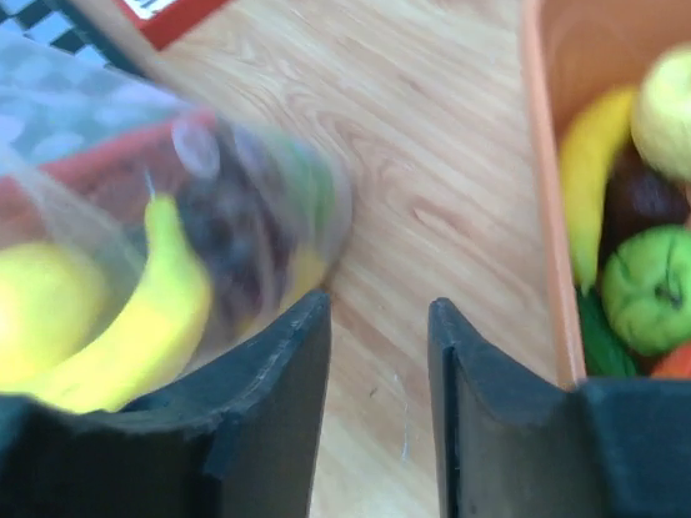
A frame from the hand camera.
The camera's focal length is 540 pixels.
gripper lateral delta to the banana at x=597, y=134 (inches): right by 4.5
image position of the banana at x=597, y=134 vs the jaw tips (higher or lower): higher
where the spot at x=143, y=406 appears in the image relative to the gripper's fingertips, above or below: below
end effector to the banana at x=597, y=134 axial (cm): 15.4
